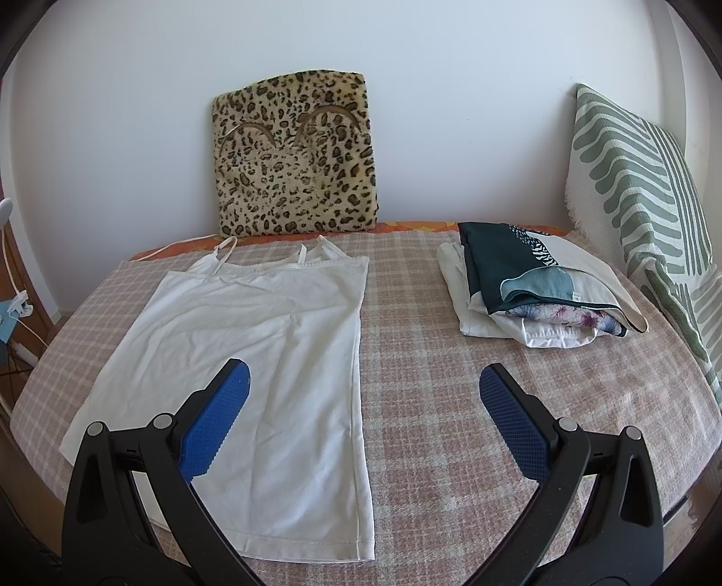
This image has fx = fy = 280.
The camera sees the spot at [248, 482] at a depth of 16.3 centimetres.
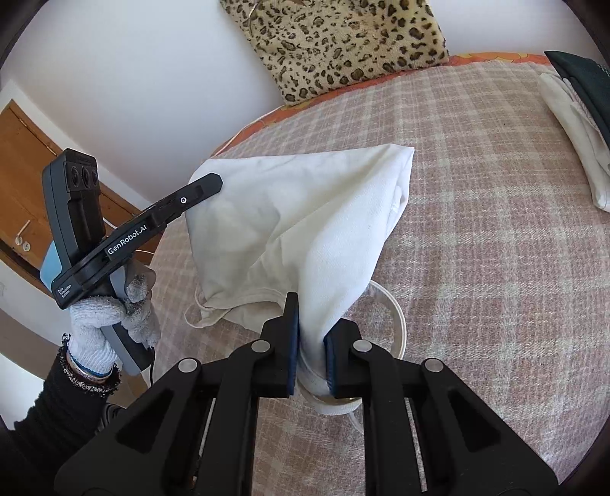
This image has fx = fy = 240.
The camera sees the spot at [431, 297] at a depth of 13.6 centimetres.
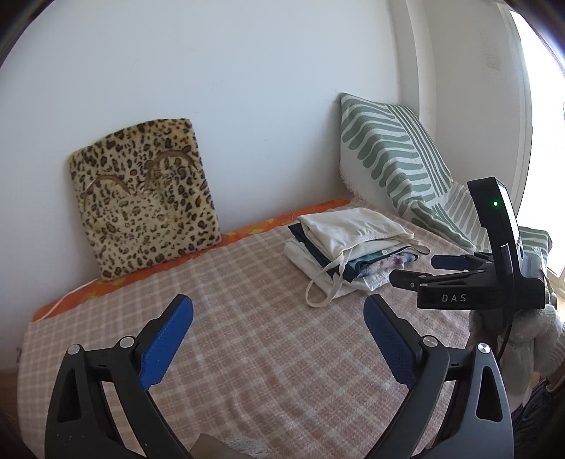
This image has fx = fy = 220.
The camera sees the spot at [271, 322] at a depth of 33.3 centimetres.
